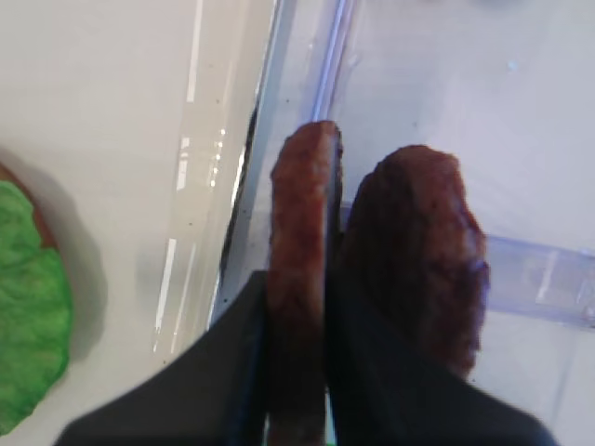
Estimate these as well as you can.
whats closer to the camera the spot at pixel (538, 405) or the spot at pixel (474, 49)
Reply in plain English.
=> Depth-wise, of the spot at pixel (538, 405) and the spot at pixel (474, 49), the nearer is the spot at pixel (474, 49).
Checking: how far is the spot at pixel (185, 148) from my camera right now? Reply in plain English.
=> The distance between the lens and the spot at pixel (185, 148) is 178 mm.
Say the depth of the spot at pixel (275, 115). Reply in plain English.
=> The spot at pixel (275, 115) is at a depth of 182 mm.
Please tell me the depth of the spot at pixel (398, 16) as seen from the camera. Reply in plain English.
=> The camera's distance to the spot at pixel (398, 16) comes out to 182 mm.
